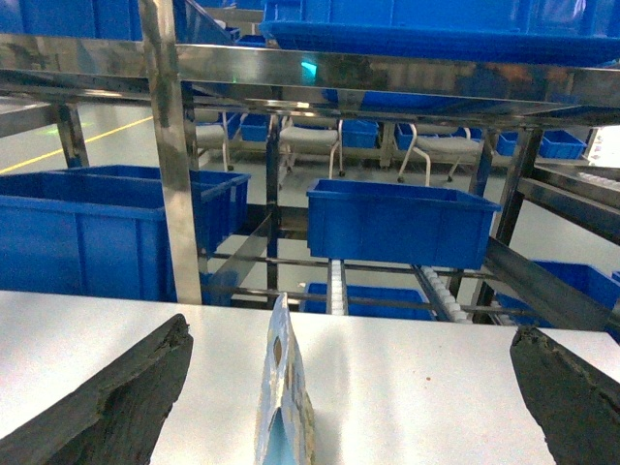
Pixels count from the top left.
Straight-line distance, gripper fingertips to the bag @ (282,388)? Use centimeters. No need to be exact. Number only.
18

